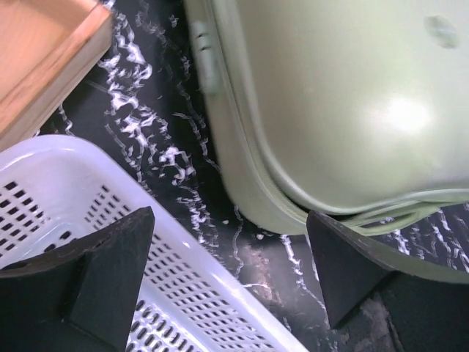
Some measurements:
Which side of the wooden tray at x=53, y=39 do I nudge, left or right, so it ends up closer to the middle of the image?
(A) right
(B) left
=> (B) left
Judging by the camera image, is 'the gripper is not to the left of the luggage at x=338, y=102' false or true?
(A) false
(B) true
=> (A) false
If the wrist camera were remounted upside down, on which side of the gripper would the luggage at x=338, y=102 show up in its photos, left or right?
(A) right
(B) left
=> (B) left
